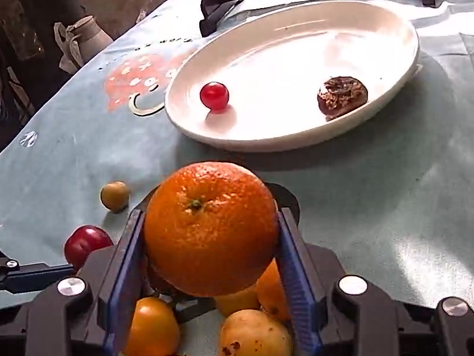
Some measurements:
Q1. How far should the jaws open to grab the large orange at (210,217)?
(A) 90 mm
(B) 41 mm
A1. B

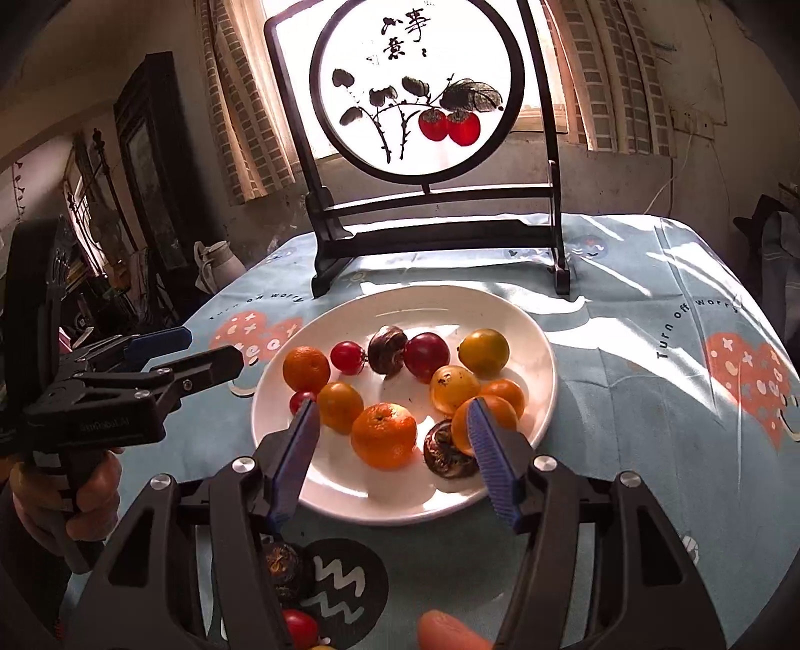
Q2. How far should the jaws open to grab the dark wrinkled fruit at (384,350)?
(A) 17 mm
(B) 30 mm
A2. B

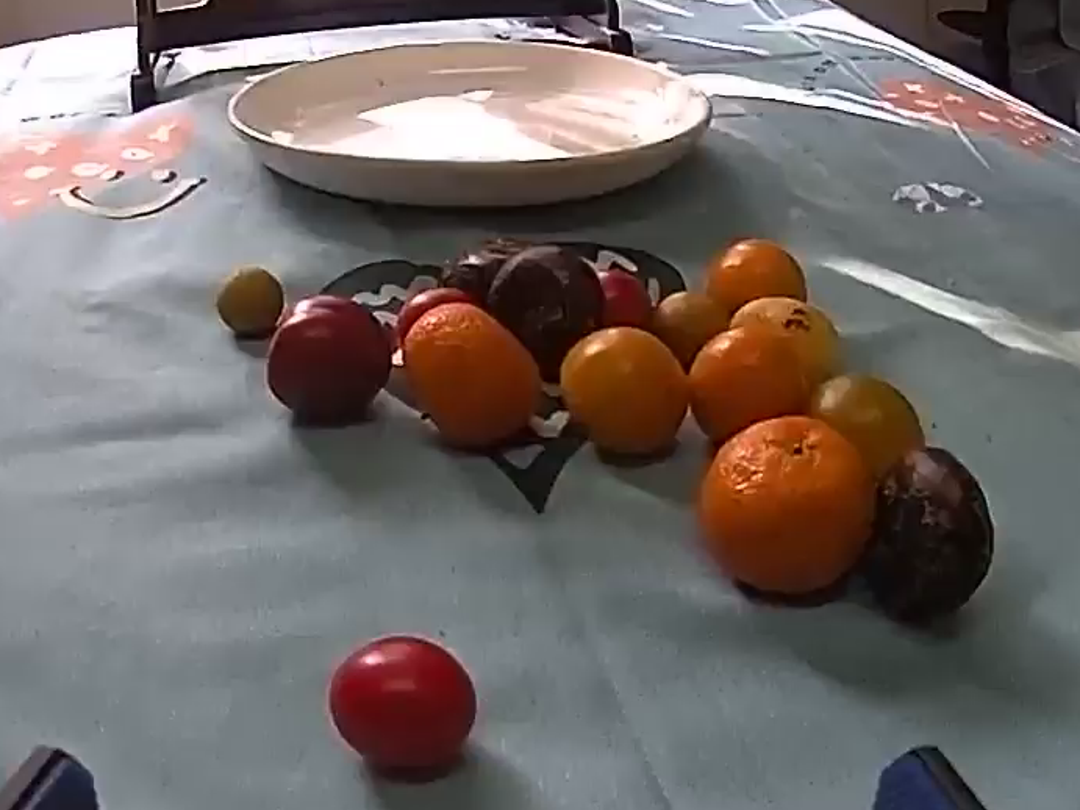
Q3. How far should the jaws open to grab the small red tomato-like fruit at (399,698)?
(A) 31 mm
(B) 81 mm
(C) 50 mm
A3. A

